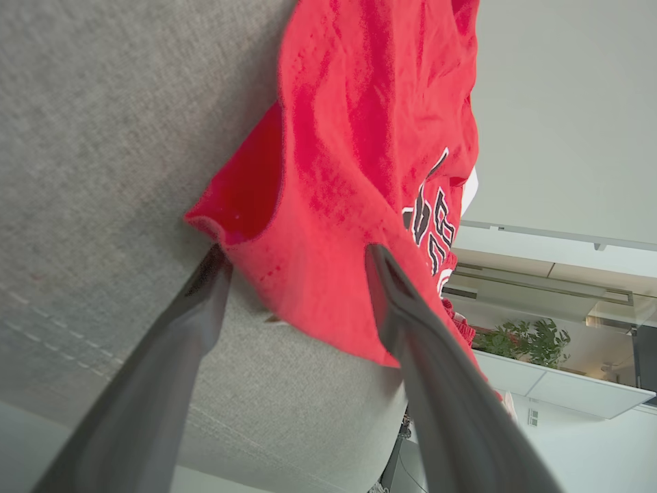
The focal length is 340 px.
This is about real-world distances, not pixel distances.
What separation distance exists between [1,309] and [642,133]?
0.909 m

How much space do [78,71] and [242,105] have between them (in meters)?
0.041

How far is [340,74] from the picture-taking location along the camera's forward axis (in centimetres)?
11.7

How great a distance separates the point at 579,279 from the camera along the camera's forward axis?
3.318m

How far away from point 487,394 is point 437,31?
0.616 ft

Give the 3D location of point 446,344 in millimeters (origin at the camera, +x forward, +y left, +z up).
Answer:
(75, -25, -21)

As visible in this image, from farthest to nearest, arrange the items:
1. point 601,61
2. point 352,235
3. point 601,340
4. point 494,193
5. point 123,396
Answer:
1. point 601,340
2. point 494,193
3. point 601,61
4. point 352,235
5. point 123,396

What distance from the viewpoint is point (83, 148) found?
0.065 meters

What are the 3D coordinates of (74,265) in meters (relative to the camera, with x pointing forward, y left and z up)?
(0.075, 0.062, -0.005)

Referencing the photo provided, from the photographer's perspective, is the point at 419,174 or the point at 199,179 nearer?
the point at 199,179

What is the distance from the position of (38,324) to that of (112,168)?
0.046 metres

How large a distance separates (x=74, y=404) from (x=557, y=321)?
4.390 m

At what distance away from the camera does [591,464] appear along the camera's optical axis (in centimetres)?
288.3

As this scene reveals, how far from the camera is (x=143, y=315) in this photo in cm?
9.5

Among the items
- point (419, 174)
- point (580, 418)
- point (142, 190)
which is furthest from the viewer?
point (580, 418)

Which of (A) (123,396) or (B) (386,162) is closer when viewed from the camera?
(A) (123,396)

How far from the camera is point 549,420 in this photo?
3.147 meters

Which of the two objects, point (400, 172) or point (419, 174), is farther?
point (419, 174)

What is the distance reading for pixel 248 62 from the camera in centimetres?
8.6

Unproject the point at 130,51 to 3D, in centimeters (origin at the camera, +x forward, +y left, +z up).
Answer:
(6.3, 4.1, 4.1)

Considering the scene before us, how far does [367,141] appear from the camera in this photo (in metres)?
0.138

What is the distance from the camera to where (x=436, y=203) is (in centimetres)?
29.1
